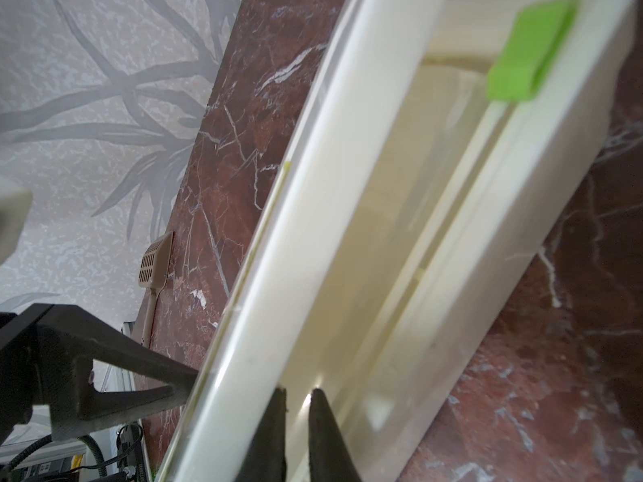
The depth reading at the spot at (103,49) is 39.9 centimetres.
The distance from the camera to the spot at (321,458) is 6.4 centimetres.
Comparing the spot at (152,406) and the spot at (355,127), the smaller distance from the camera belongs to the spot at (355,127).
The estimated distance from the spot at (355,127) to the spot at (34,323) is 16.2 centimetres.
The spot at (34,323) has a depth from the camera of 11.4 centimetres.
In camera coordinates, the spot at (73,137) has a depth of 41.1 centimetres.
